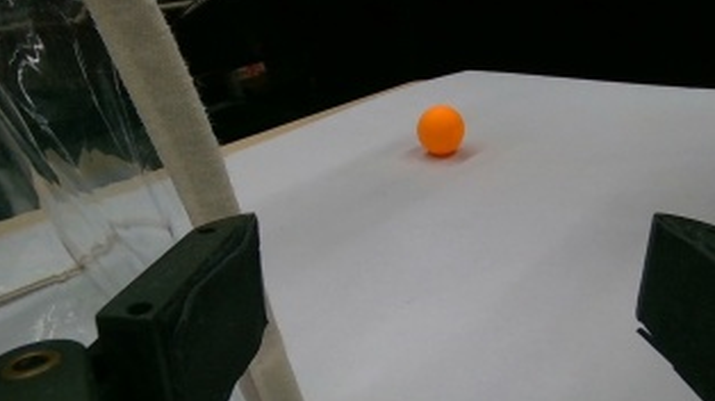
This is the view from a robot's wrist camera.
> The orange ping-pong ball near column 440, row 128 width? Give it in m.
0.038 m
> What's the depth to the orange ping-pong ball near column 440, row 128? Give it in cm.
40.4 cm
